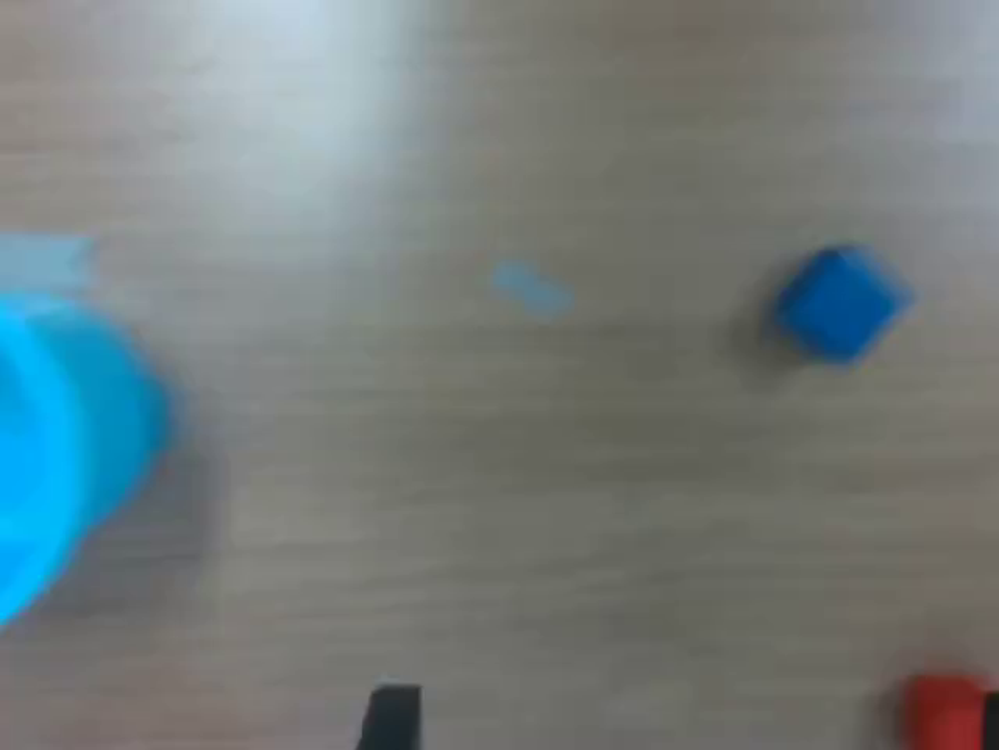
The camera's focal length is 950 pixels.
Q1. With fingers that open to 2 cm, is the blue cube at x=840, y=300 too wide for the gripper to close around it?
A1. yes

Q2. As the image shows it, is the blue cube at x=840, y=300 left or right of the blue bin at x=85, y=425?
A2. right

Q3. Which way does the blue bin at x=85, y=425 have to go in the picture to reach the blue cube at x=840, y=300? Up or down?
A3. up

